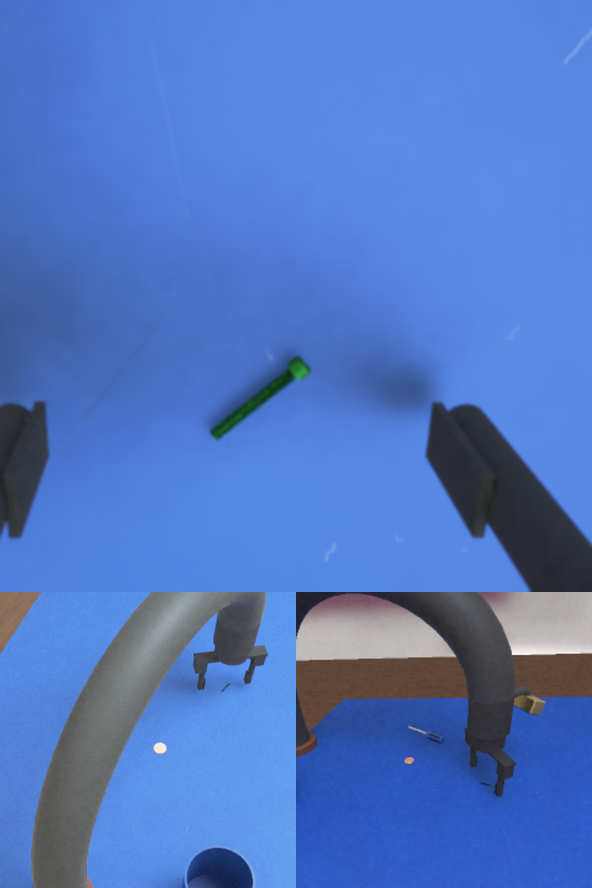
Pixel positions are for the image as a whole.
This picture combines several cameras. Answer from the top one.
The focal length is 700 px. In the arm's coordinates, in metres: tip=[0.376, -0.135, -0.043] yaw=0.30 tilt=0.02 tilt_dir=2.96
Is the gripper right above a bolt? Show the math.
Bolt: at (262, 397)
Where the gripper would land: (235, 399)
Offset right in the image ≈ 0.006 m
Offset up in the image ≈ 0.002 m
Image right, in the arm's axes = (cos(yaw), sin(yaw)) = (cos(0.30), sin(0.30)) = (0.955, 0.296)
Image up, in the arm's axes = (-sin(yaw), cos(yaw)) = (-0.296, 0.955)
Move = offset right × image right + offset up × image up = 0.006 × (0.955, 0.296) + 0.002 × (-0.296, 0.955) = (0.005, 0.004) m
Goal = tip + move = (0.376, -0.135) + (0.005, 0.004) = (0.381, -0.131) m
Distance to move = √(0.005² + 0.004²) = 0.006 m
Lined up (within 0.02 m)? 0.006 < 0.02, so yes
